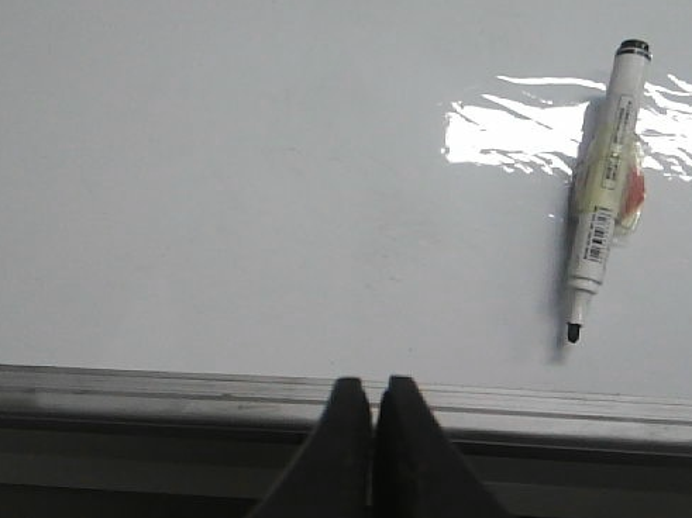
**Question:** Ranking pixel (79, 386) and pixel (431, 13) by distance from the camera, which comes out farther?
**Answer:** pixel (431, 13)

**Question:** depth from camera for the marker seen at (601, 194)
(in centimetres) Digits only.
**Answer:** 28.4

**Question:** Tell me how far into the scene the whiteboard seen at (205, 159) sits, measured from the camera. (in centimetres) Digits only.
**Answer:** 32.2

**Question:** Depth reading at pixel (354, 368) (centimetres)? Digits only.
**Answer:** 29.4

